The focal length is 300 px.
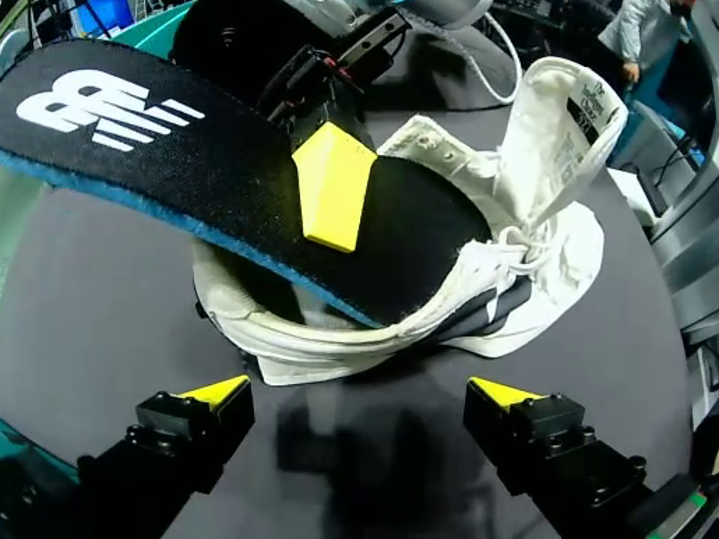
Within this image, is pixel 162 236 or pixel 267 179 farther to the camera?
pixel 162 236

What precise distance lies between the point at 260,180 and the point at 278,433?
0.160 meters

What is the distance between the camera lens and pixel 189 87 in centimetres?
6.8

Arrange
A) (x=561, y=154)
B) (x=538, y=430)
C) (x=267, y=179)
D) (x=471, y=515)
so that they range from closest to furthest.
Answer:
(x=538, y=430), (x=267, y=179), (x=561, y=154), (x=471, y=515)

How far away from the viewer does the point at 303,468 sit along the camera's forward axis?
0.156 metres

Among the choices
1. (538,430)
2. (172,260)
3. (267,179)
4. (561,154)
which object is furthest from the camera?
(172,260)

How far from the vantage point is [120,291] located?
20.9 cm

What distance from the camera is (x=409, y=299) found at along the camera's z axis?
0.373 ft

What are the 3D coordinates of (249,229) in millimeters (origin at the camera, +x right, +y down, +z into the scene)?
(-29, -11, 75)

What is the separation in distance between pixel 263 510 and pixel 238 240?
183mm

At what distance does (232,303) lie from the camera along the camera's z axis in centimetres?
11.2

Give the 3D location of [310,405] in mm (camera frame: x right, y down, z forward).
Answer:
(-32, 88, 176)

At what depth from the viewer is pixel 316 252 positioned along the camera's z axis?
0.090 metres

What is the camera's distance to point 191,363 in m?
0.185

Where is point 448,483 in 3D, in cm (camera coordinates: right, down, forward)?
(5.7, 14.1, 15.1)

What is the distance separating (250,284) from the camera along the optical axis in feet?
0.376

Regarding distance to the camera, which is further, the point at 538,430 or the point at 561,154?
the point at 561,154

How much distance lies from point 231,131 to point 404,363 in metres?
0.168

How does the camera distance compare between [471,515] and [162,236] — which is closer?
[471,515]

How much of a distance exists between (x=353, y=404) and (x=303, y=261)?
5.05 inches

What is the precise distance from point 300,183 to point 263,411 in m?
0.152

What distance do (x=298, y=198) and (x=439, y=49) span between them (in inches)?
21.82

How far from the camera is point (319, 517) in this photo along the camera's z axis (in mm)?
140
